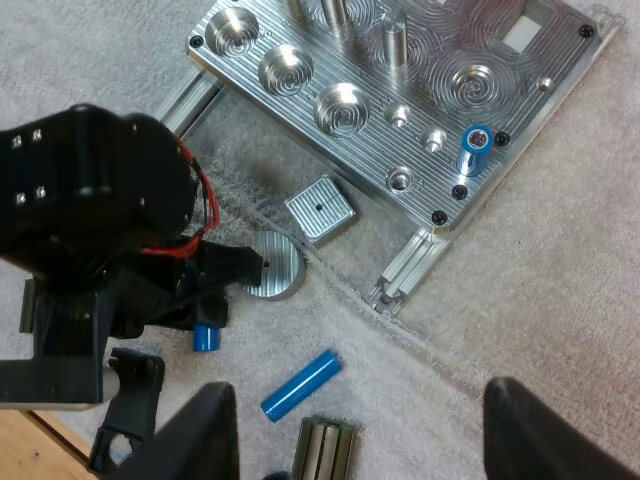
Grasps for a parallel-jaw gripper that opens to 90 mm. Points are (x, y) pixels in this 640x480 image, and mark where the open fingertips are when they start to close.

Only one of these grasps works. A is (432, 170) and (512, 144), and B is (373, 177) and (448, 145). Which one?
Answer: A

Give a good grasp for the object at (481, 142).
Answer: [[441, 149], [503, 164]]

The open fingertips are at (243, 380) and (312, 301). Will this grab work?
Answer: No

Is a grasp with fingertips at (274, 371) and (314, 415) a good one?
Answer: Yes

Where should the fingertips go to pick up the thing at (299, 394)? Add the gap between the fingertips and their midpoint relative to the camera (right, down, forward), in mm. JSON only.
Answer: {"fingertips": [[286, 363], [319, 407]], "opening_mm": 40, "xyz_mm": [-18, 100, 450]}

